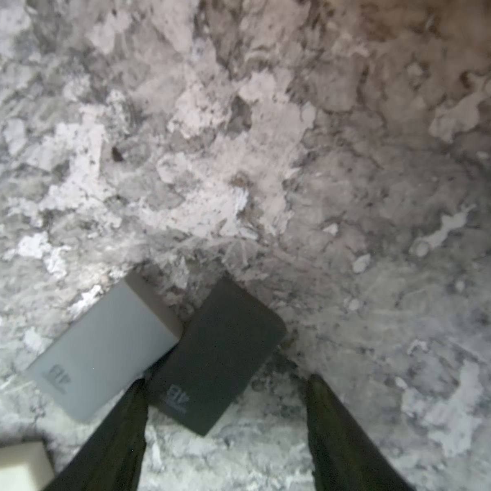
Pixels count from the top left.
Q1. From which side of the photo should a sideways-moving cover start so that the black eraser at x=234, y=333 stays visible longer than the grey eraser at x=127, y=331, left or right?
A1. left

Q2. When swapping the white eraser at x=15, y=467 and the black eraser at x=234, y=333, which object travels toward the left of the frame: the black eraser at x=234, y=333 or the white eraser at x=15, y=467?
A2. the black eraser

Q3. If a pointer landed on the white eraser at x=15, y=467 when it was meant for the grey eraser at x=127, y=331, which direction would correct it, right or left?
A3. right

